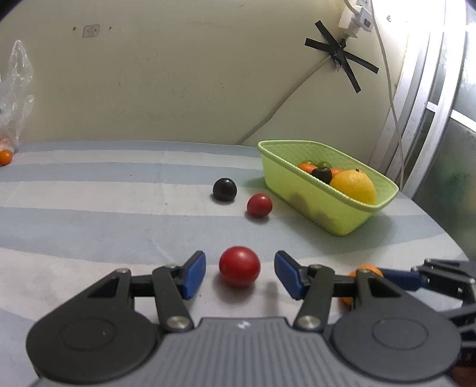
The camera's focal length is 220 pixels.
Prompt: Find a small red fruit and give the pixel. (Use 'n/a' if it's out of view.)
Response: (259, 204)

Prompt: Where in the image do you see a red round fruit, and how far from the camera (in mm)? (Use 'n/a' if it's out of view.)
Response: (239, 266), 141 mm

Prompt: Tell me how wide the dark plum @ (225, 188) is. I need it in mm. Leave out the unit. (Use 'n/a' if it's out of view.)
Response: 28

Prompt: Find the green basket. Give the pixel, then the depth in mm. (Use 'n/a' if it's out of view.)
Response: (297, 193), 249 mm

